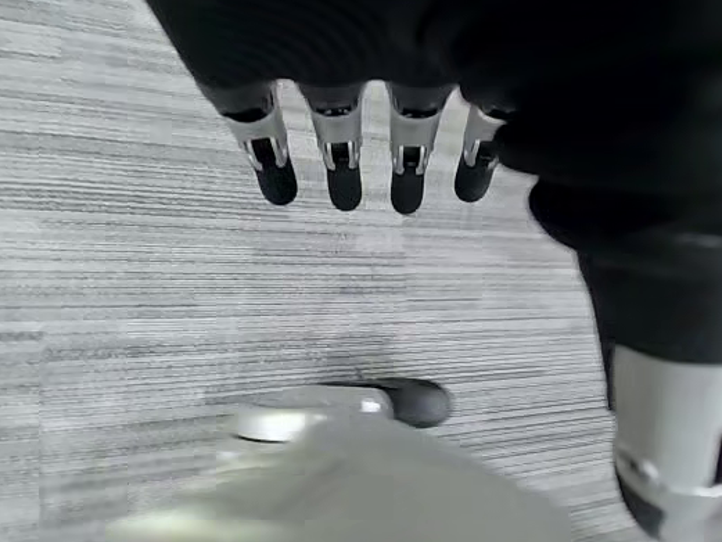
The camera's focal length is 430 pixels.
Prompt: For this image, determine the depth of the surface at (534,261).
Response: 0.719 m.

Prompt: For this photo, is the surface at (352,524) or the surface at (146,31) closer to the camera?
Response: The surface at (352,524).

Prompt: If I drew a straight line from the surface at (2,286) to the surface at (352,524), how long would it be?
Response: 0.538 m.

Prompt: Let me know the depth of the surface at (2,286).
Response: 0.540 m.

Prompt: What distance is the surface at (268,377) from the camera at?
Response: 0.582 m.

